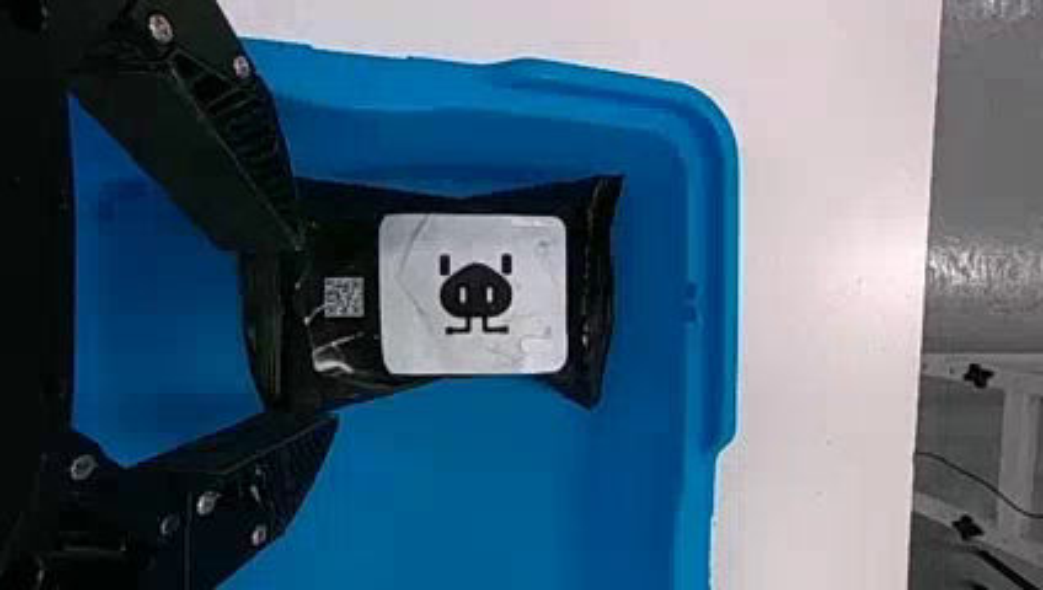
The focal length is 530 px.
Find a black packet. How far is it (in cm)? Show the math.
Position in the image: (313, 313)
Endpoints: (242, 294), (611, 291)
Size in pixels = √((611 − 242)² + (294 − 291)²) = 369 px
Physical size ≈ 13.7 cm
Distance from the camera = focal length × physical size ÷ size in pixels = 530 × 13.7 ÷ 369 = 19.7 cm
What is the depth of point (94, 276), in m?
0.19
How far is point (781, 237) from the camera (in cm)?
27.4
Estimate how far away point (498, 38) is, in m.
0.23
